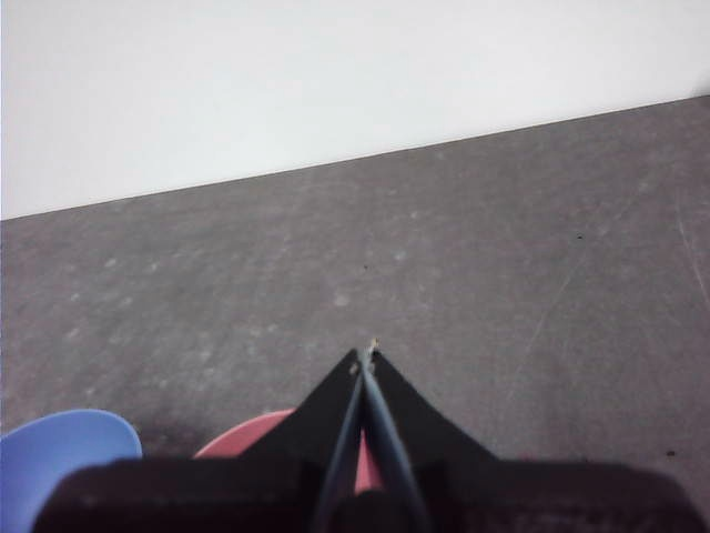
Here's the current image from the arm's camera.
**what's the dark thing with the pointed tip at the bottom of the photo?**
it looks like the gripper that the camera is mounted on.

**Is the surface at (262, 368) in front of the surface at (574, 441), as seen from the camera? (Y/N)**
N

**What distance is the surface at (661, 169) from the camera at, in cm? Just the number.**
58.1

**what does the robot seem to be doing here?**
it's hard to say for sure, but the gripper seems to be working around a couple of bowl-like objects.

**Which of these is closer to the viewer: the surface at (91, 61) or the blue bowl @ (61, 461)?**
blue bowl @ (61, 461)

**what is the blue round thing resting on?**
it's resting on the dark grey, scuffed surface.

